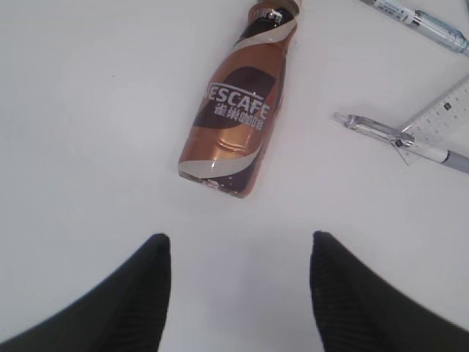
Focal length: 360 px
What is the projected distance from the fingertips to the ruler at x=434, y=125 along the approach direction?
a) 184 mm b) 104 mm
a
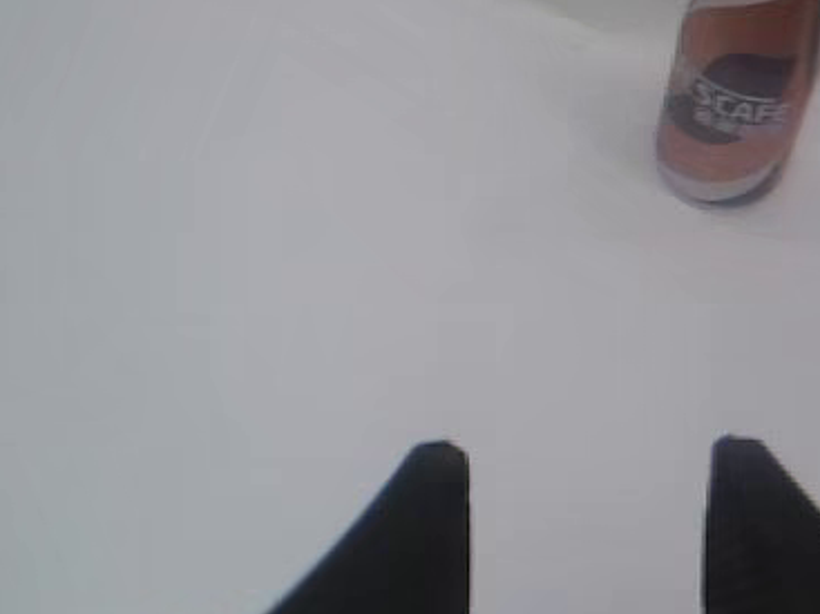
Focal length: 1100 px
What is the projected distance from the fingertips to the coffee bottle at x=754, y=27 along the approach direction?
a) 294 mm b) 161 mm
a
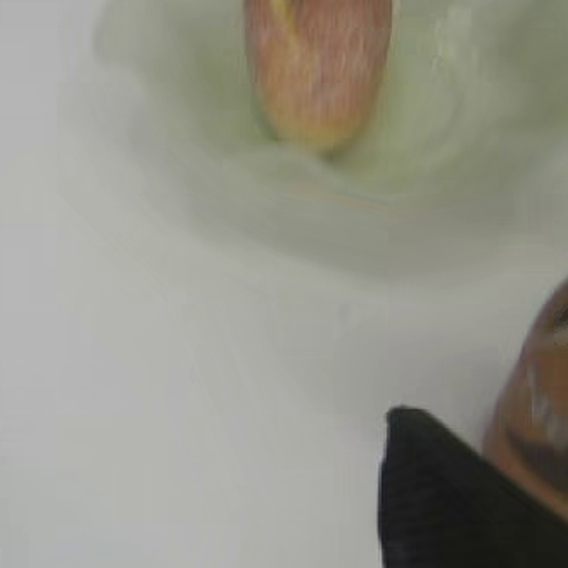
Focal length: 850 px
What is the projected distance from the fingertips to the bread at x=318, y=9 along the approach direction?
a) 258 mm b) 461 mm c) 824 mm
a
